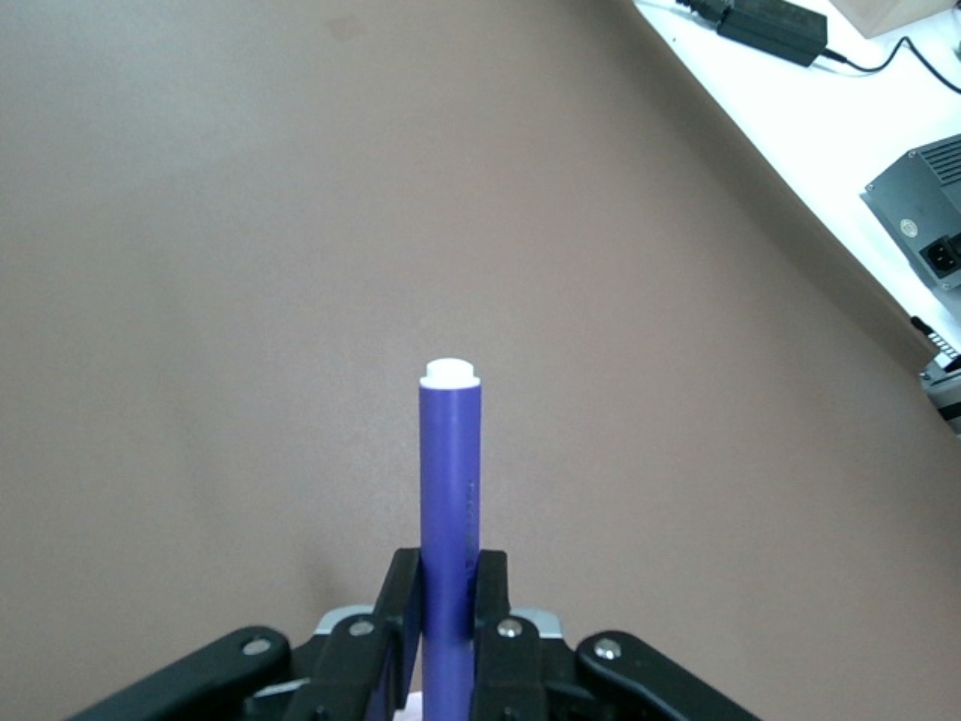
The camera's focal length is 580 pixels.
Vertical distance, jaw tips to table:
17.2 centimetres.
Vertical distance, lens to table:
34.7 centimetres.
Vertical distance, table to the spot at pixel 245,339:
0.0 centimetres.
